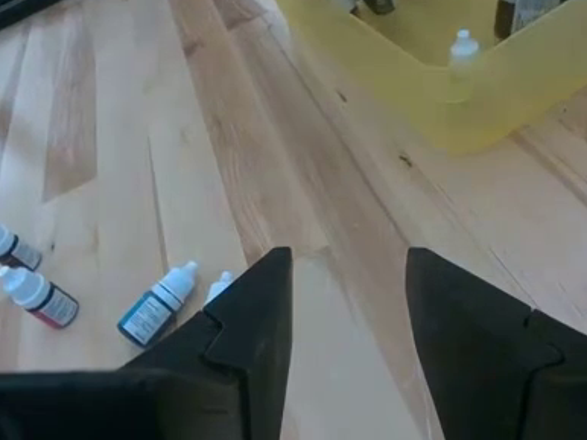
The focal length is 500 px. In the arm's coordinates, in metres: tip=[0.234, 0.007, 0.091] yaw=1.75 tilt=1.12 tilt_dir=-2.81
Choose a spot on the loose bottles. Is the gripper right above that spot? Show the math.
Loose bottles: pixel (157, 303)
Going straight down, the gripper lands at: (414, 419)
Gap right in the image ≈ -0.116 m
Gap up in the image ≈ 0.060 m
Image right, in the arm's axes = (cos(yaw), sin(yaw)) = (cos(1.75), sin(1.75)) = (-0.178, 0.984)
Image up, in the arm's axes = (-sin(yaw), cos(yaw)) = (-0.984, -0.178)
Move = gap right × image right + gap up × image up = -0.116 × (-0.178, 0.984) + 0.060 × (-0.984, -0.178) = (-0.038, -0.125) m
Target = tip + move = (0.234, 0.007) + (-0.038, -0.125) = (0.196, -0.118) m
Length of the move = √((-0.038)² + (-0.125)²) = 0.131 m
Lined up (within 0.02 m)? 0.131 ≥ 0.02, so no
